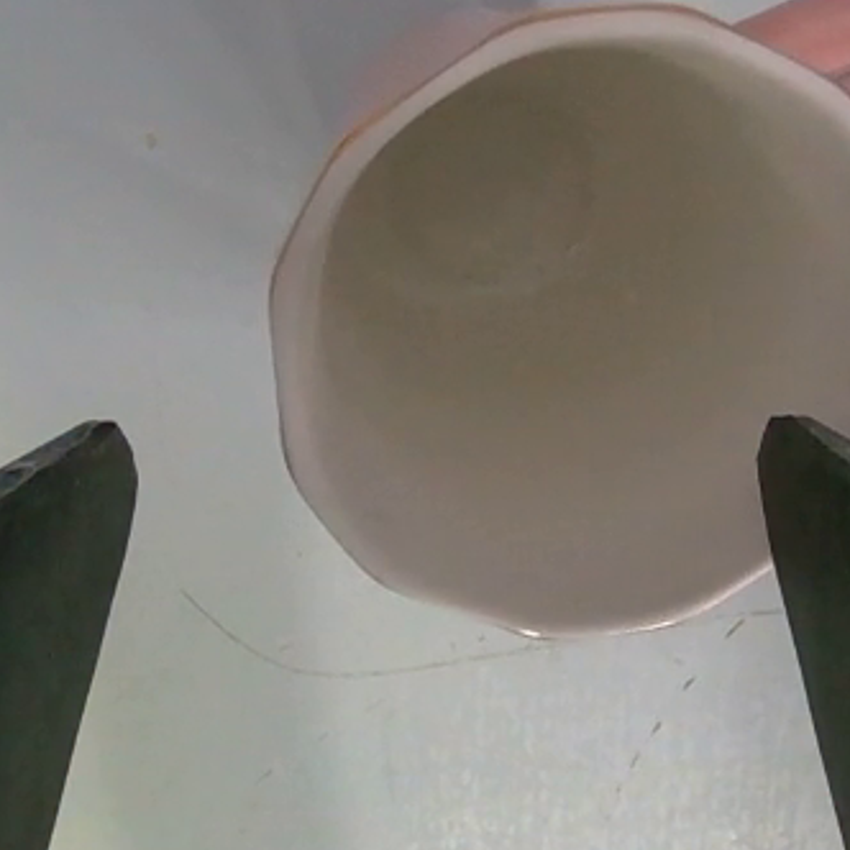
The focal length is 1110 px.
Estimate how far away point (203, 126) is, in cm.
23.5
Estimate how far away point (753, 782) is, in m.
0.301
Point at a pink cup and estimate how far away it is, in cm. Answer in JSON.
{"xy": [600, 272], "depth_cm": 22.7}
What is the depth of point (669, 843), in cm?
30.4
